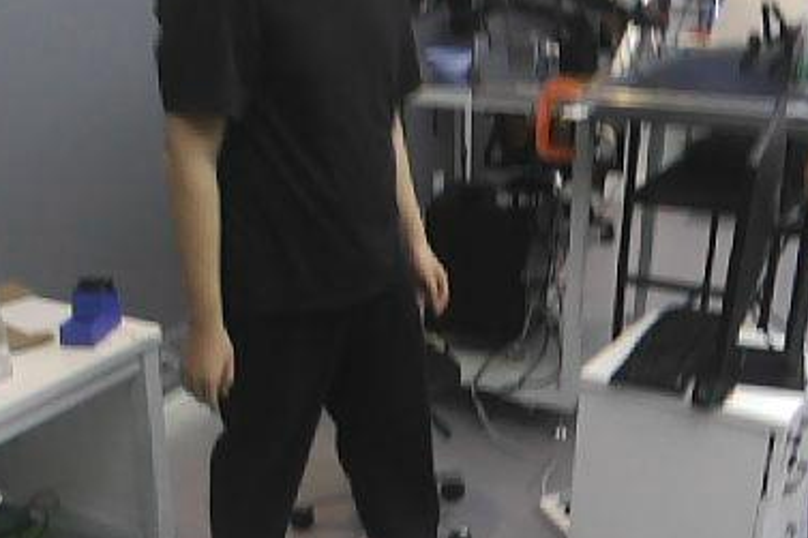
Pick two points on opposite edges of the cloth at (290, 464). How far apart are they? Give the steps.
Real size ≈ 45.6 cm
Opposite edges: (210, 473), (432, 449)
Size in the image = sqrt((432 - 210)^2 + (473 - 449)^2) = 223 px
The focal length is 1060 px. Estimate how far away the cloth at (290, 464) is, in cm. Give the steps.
Distance = focal length * real size / size in the image = 1060 * 45.6 / 223 = 216.8 cm
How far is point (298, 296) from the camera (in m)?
1.80
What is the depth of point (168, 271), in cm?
333.9
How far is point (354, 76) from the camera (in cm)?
167.4
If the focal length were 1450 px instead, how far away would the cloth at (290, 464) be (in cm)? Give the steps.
Distance = focal length * real size / size in the image = 1450 * 45.6 / 223 = 296.5 cm
